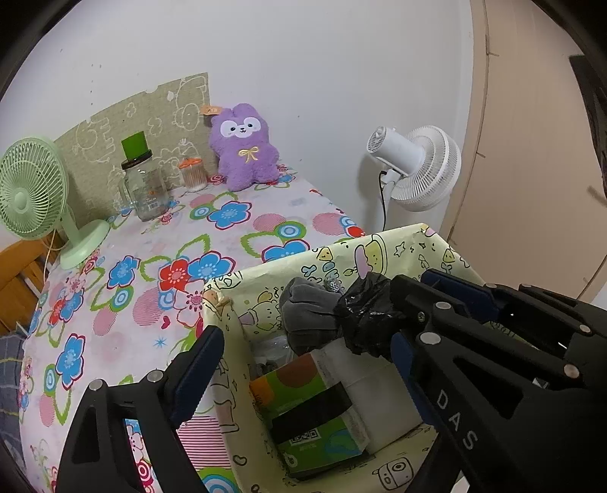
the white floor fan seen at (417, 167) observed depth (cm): 58
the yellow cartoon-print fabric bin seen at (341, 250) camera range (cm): 17
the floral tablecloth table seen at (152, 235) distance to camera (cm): 37
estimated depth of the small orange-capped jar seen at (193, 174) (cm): 46
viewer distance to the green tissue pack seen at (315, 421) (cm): 11
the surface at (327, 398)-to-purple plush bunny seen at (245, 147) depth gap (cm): 31
